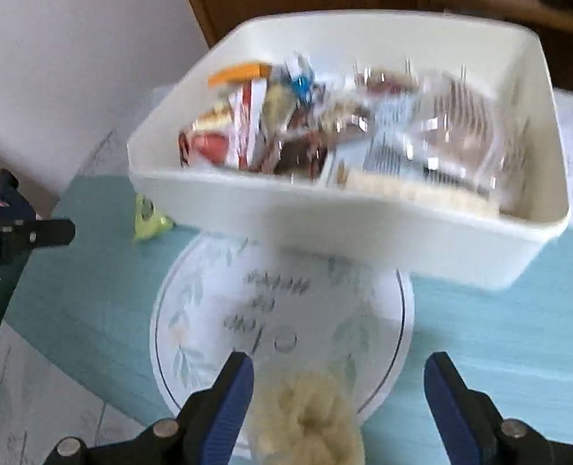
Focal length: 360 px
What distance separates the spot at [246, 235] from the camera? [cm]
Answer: 27.2 cm
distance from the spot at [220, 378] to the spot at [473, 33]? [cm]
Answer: 34.3 cm
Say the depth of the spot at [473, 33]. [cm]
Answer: 26.0 cm
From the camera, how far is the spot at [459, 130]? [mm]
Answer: 193 mm
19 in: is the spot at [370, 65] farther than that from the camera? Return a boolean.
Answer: False
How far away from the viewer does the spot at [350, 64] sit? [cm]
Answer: 35.5 cm
